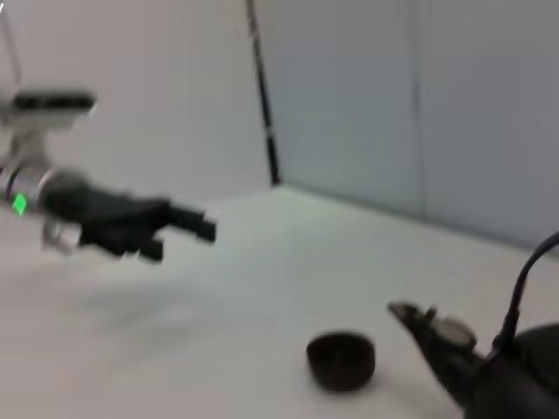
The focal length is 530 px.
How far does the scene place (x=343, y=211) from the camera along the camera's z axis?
86.3cm

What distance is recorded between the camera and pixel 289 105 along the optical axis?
3.133ft

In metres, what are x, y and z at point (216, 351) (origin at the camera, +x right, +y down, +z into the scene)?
(-0.060, 0.123, 0.462)

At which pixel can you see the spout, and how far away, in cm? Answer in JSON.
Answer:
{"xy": [428, 327], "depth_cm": 32.7}

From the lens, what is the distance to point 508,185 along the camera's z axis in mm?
621

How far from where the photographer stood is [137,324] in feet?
1.735

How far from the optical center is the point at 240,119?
99.1cm

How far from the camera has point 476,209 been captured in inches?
26.35

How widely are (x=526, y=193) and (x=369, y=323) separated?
0.259 m

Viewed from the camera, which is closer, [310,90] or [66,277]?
[66,277]

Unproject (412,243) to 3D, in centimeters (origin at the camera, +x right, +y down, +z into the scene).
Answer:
(16.4, 4.2, 68.2)

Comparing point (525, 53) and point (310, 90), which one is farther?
point (310, 90)

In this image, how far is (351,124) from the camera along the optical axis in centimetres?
82.5

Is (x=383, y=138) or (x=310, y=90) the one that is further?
(x=310, y=90)

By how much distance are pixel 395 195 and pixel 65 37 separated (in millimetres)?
554

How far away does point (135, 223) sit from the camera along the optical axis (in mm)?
473

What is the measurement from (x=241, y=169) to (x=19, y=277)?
44.1cm

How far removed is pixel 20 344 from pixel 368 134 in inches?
21.00
